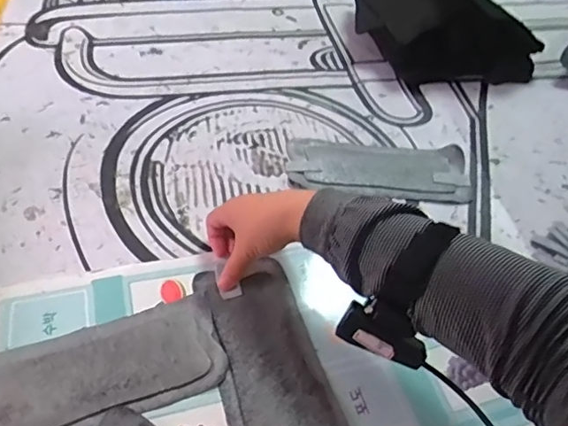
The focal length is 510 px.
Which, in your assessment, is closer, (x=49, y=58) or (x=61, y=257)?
(x=61, y=257)

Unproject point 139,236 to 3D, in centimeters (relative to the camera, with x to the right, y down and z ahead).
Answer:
(-16.4, 2.6, 57.5)

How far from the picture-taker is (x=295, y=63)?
86.4cm

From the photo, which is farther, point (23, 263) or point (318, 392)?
point (23, 263)

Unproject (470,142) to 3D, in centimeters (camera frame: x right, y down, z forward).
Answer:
(26.2, -10.0, 73.8)

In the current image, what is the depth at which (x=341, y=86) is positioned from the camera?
82.1 cm

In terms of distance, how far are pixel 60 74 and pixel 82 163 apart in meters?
0.216

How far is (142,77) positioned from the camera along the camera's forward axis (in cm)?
79.6

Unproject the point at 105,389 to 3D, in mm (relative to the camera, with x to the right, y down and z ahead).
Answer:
(-157, 155, 445)

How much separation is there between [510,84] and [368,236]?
581 mm

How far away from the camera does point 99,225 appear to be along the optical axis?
0.576m

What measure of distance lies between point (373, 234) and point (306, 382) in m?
0.158

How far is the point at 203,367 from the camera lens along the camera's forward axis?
46.8 centimetres

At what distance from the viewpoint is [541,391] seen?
0.346 metres

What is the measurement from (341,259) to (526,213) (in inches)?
13.30

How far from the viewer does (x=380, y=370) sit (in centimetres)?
48.7

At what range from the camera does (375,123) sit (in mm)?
764

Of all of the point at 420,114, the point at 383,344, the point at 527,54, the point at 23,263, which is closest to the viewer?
the point at 383,344

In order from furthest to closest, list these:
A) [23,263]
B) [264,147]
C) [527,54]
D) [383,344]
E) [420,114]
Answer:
[527,54] → [420,114] → [264,147] → [23,263] → [383,344]

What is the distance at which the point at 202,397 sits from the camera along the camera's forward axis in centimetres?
45.4

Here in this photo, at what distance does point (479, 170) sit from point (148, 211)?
1.439 ft

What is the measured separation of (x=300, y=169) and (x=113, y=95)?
0.308 metres

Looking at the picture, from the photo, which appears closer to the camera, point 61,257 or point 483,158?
point 61,257
